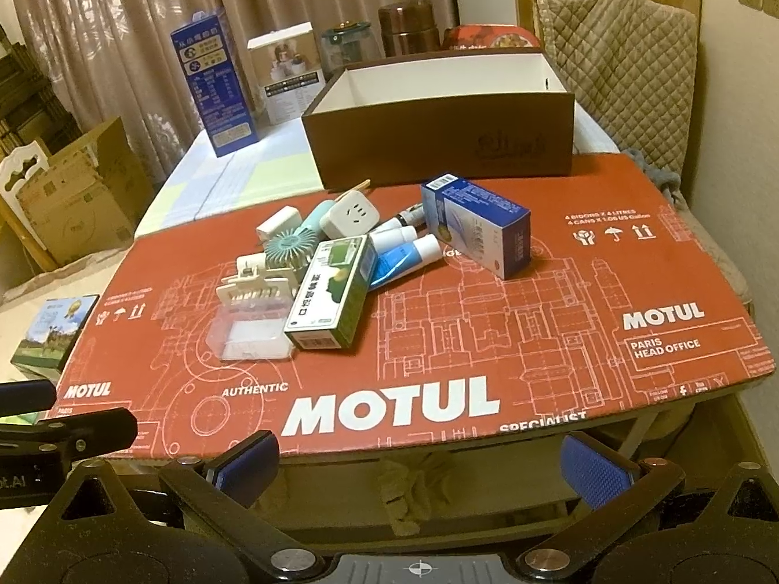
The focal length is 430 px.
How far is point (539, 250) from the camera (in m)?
0.433
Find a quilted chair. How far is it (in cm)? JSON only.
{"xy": [618, 81], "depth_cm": 79.5}
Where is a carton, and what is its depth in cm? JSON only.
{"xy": [479, 223], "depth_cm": 38.8}
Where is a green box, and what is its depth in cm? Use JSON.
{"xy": [328, 293], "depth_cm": 38.0}
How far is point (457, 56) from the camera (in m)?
0.608
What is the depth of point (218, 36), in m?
0.560
